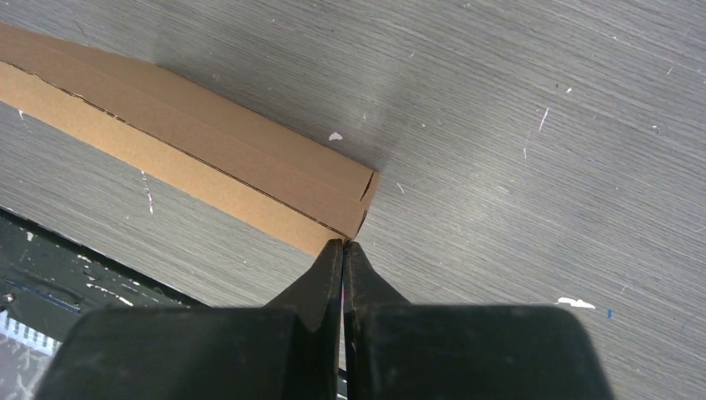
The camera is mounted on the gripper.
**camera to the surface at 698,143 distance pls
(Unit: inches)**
Somewhere near 9.9 in.

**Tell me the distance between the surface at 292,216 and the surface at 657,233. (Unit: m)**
Somewhere around 0.281 m.

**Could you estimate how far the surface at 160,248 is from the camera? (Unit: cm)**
Looks like 32.7 cm.

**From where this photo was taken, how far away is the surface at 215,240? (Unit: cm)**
Close to 31.8 cm.

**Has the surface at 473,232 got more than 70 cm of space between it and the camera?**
no

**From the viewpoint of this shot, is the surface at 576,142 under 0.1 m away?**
no

